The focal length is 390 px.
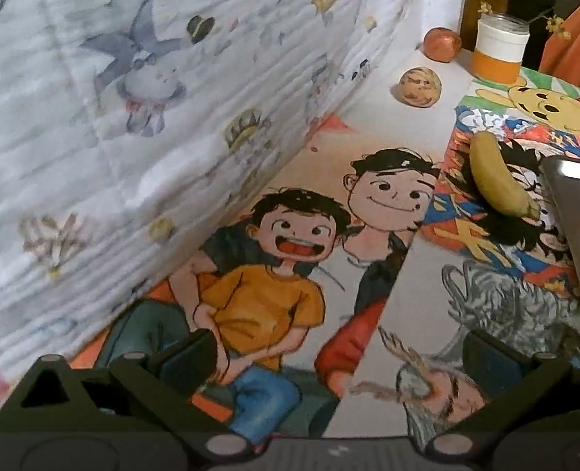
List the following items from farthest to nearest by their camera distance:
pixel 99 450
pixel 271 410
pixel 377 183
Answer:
1. pixel 377 183
2. pixel 271 410
3. pixel 99 450

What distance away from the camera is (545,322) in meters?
0.22

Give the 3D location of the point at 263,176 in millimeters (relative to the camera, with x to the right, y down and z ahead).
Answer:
(-20, -44, 289)

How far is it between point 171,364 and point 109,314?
0.386 ft

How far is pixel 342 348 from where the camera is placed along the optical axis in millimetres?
220

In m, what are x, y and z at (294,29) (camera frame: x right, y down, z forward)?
(-0.001, -0.139, 0.235)

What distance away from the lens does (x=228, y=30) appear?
0.19m

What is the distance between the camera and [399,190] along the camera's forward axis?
1.067ft

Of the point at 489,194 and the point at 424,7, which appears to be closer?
the point at 489,194

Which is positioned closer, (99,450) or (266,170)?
(99,450)

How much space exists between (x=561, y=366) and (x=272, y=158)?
0.24m

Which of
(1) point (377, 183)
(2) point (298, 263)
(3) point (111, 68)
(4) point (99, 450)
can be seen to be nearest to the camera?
(4) point (99, 450)

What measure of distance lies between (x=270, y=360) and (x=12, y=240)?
0.499 feet

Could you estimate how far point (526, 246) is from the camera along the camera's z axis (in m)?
0.27

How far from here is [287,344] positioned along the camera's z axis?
223 mm

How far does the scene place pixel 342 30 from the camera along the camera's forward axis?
29.4 cm

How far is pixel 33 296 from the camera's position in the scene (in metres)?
0.15

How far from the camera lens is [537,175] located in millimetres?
338

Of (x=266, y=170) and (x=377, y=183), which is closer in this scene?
(x=266, y=170)

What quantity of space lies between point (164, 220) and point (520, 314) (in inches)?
9.20

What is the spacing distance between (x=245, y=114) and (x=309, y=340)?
0.14m

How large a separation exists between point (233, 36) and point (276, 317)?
0.551 ft

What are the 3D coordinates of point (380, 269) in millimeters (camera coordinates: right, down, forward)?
(63, 24, 263)
